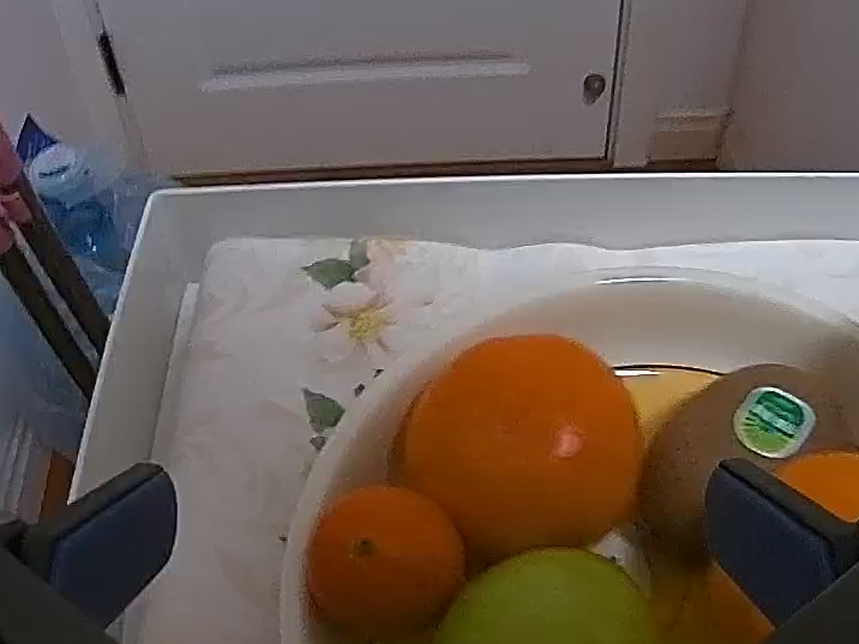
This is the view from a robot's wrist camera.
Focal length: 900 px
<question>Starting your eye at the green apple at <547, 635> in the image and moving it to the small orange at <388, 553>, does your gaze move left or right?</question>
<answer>Left</answer>
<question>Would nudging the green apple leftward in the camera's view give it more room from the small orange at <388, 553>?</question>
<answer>No</answer>
